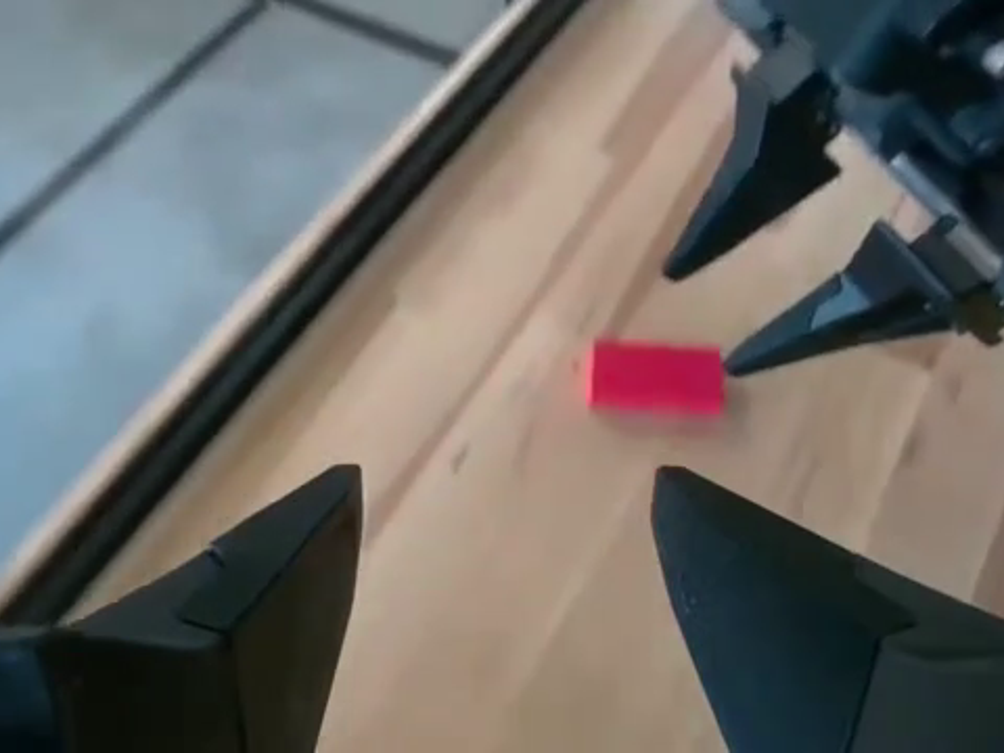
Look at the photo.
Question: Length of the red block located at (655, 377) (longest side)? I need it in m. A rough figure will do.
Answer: About 0.06 metres.

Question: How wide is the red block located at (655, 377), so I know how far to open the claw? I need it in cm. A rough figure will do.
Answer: About 3 centimetres.

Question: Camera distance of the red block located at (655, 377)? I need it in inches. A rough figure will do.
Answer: About 12 inches.

